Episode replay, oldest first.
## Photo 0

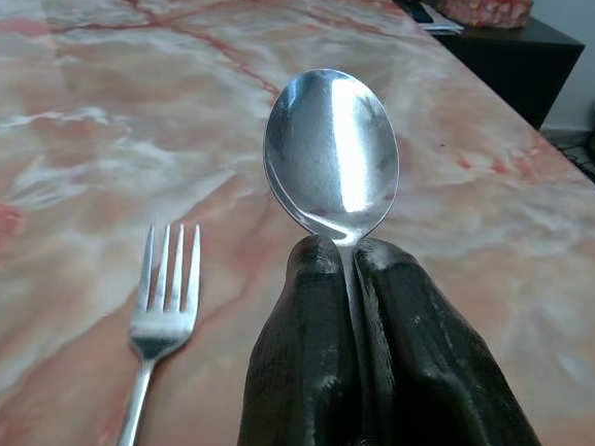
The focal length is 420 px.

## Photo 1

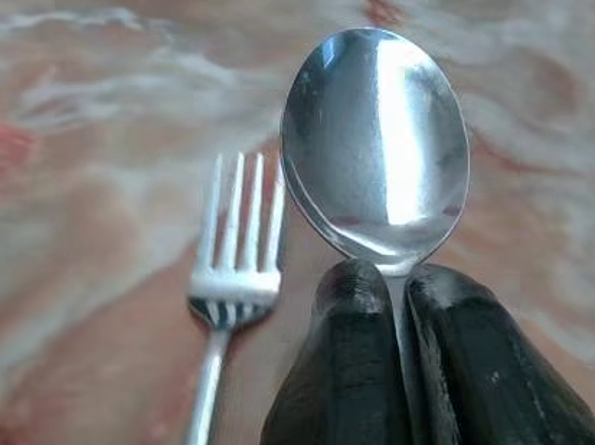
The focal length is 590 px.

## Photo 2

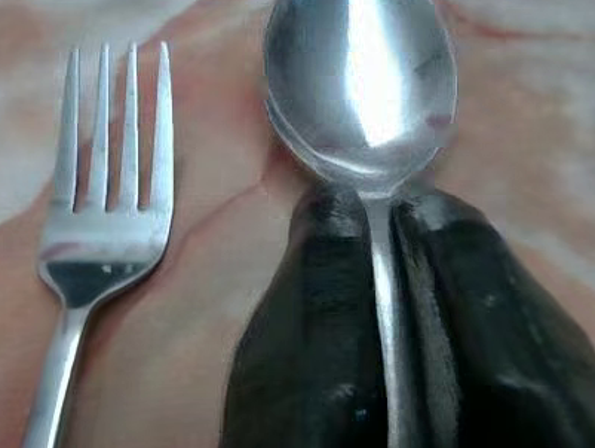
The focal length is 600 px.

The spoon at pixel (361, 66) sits 5.0 inches from the camera.
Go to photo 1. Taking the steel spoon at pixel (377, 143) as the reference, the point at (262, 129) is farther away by 3.5 inches.
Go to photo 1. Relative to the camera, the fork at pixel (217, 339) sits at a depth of 5.6 inches.
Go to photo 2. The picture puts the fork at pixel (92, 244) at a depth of 4.3 inches.
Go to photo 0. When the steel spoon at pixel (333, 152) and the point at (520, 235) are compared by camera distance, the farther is the point at (520, 235).
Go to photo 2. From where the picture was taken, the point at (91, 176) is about 4.8 inches away.
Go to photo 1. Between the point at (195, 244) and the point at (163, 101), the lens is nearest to the point at (195, 244).
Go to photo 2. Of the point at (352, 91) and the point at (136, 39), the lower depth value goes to the point at (352, 91).
